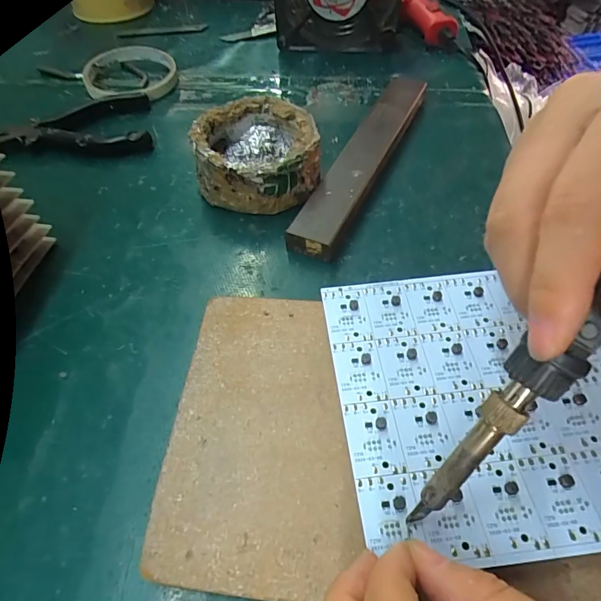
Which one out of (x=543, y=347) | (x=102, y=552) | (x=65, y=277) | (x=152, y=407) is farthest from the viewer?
(x=65, y=277)

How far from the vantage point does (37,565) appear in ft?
0.53

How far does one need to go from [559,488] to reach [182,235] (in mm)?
236

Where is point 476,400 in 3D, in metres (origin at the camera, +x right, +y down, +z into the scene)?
(0.075, 0.042, 0.178)

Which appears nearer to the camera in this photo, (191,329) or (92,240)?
(191,329)

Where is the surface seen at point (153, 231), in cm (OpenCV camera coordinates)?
(-9.6, -4.5, 27.3)

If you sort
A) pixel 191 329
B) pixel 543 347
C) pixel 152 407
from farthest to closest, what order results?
pixel 191 329
pixel 152 407
pixel 543 347

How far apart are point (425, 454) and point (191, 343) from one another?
0.417 ft

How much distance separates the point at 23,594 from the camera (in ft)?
0.51

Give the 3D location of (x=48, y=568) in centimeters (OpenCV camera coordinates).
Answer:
(-9.7, 10.3, 16.1)

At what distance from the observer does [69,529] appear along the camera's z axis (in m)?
0.17

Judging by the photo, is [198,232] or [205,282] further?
[198,232]

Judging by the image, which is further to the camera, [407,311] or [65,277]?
[65,277]

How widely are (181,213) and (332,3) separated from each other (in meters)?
0.27

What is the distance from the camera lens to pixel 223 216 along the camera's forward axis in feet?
0.93

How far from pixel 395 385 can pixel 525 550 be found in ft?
0.24

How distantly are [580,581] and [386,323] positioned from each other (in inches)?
4.67

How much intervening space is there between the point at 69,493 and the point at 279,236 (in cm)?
17.4

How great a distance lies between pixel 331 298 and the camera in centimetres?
21.2

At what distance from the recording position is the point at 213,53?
1.402 ft

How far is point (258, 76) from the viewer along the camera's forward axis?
39.5cm

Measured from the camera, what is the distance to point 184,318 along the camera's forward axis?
231 millimetres

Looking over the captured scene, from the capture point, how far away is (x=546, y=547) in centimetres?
14.5
